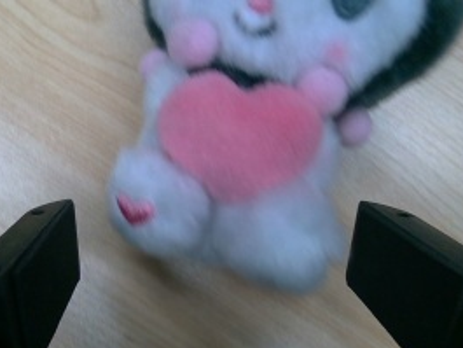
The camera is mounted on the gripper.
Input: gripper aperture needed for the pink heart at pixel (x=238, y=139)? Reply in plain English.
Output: I'd estimate 21 millimetres.
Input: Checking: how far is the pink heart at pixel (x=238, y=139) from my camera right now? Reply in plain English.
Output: About 69 millimetres from the camera.
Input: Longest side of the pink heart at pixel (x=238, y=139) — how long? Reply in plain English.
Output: Probably 30 millimetres.
